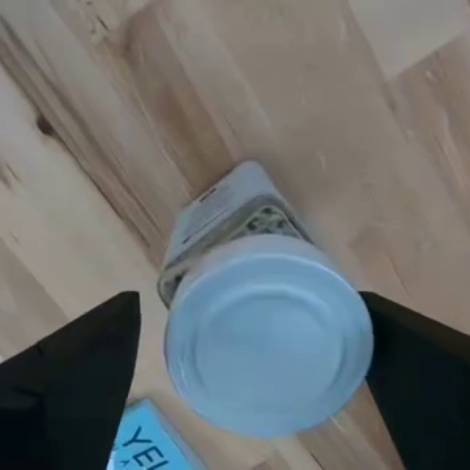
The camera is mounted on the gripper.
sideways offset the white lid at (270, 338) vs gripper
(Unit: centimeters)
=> right: 0.2
